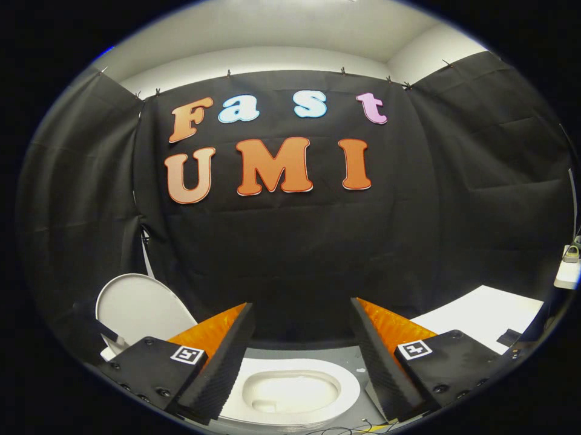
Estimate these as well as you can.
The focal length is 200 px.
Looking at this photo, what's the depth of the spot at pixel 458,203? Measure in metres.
0.988 m.
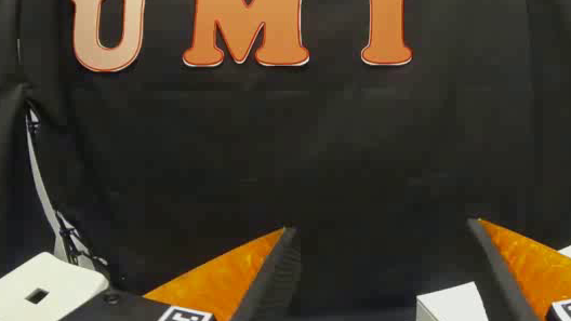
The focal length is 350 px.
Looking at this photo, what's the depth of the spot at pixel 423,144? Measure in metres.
1.173 m.
